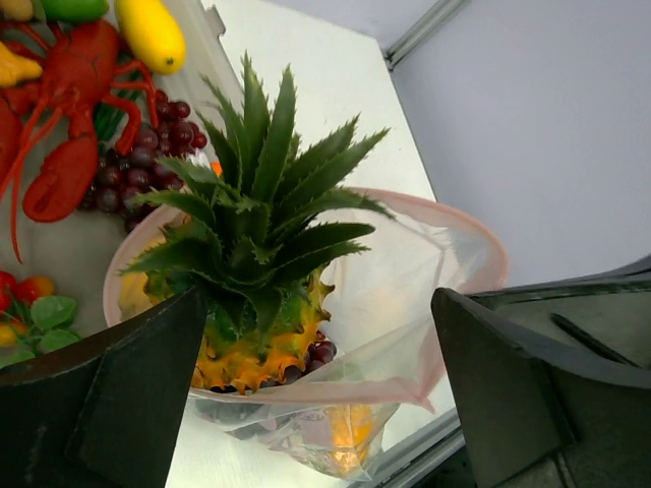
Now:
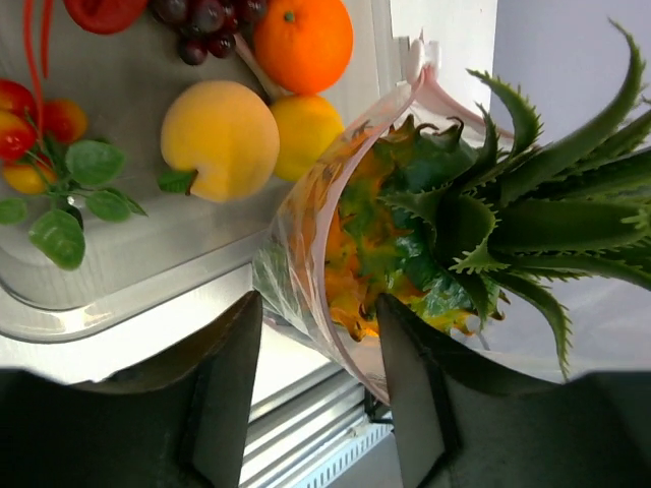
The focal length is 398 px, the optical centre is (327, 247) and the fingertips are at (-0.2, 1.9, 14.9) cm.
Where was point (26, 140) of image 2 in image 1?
[0, 304]
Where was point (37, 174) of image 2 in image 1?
[10, 329]
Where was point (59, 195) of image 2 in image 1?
[25, 341]
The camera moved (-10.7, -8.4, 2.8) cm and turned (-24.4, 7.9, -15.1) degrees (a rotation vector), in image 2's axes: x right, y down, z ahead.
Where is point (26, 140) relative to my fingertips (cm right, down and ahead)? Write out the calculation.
Match in image 1: (0, 304)
Lens distortion: small
Without the rotation = (0, 304) rotated by (24.4, -7.9, 15.1) degrees = (-120, 8)
Disparity in x = -120 - 26 = -146 px
Pixels from centre = -120 - 327 = -447 px
Depth = (focal length * move right - pixels from centre * move ahead) / disparity = (398 * (-10.7) - (-447) * 2.8) / (-146) = (-4258.6 - (-1251.6)) / (-146) = -3007 / (-146) = 20.6 cm
Right of the camera ≈ -15.8 cm
Down from the camera ≈ -5.6 cm
Offset = (right, down, depth) - fingertips = (-15.8, -5.6, 20.6) - (-0.2, 1.9, 14.9) = (-15.6, -7.5, 5.7) cm
Would the fingertips close on that exact spot? no
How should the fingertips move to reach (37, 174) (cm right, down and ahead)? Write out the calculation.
Match in image 1: (10, 329)
Lens distortion: small
Without the rotation = (10, 329) rotated by (24.4, -7.9, 15.1) degrees = (-101, 46)
Disparity in x = -101 - 37 = -138 px
Pixels from centre = -101 - 327 = -428 px
Depth = (focal length * move right - pixels from centre * move ahead) / disparity = (398 * (-10.7) - (-428) * 2.8) / (-138) = (-4258.6 - (-1198.4)) / (-138) = -3060.2 / (-138) = 22.2 cm
Right of the camera ≈ -16.4 cm
Down from the camera ≈ -4.2 cm
Offset = (right, down, depth) - fingertips = (-16.4, -4.2, 22.2) - (-0.2, 1.9, 14.9) = (-16.2, -6.1, 7.3) cm
Would the fingertips close on that exact spot? no
